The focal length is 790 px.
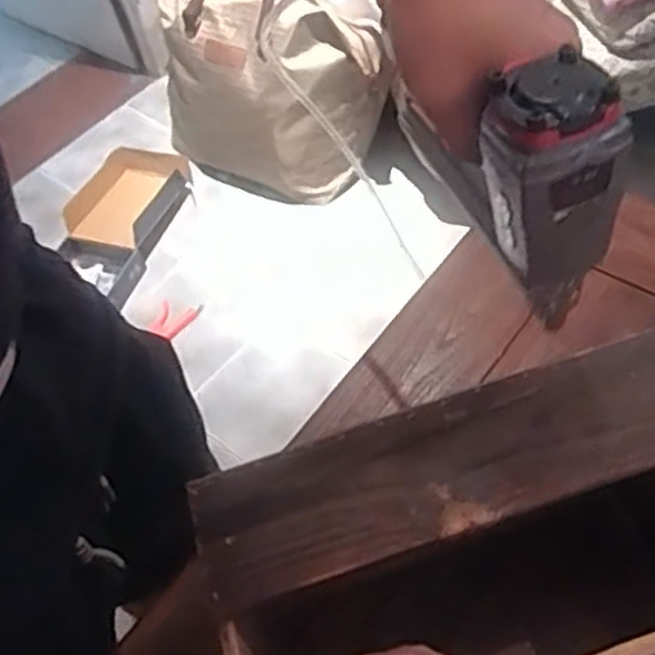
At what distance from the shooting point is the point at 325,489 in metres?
0.46

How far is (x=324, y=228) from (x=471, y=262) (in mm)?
1177

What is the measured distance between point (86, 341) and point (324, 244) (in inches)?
52.28

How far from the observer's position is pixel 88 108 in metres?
2.29

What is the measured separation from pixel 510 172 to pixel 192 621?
0.43m

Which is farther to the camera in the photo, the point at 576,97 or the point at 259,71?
the point at 259,71

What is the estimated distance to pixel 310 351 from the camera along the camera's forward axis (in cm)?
168.1

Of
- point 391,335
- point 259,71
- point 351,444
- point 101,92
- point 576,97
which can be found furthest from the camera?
point 101,92

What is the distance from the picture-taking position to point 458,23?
0.37 meters

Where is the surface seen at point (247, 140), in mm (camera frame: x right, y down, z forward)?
(-175, -430, 1863)

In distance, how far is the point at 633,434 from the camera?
44.4 cm

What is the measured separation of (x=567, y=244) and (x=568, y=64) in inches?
3.24

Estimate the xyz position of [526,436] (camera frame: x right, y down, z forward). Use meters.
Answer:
(0.117, 0.064, 0.452)

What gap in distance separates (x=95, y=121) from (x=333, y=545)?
6.737 feet

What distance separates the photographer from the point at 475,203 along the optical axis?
51.2 centimetres

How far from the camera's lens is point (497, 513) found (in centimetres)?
43.5

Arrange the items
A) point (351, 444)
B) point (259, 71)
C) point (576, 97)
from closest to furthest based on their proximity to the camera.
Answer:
1. point (576, 97)
2. point (351, 444)
3. point (259, 71)

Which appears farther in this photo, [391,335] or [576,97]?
[391,335]

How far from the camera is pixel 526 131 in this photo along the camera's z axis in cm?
33.9

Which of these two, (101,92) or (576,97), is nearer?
(576,97)

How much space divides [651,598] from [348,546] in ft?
0.79

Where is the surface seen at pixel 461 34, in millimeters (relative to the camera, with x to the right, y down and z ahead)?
(65, -138, 373)

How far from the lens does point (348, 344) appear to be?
1.69m
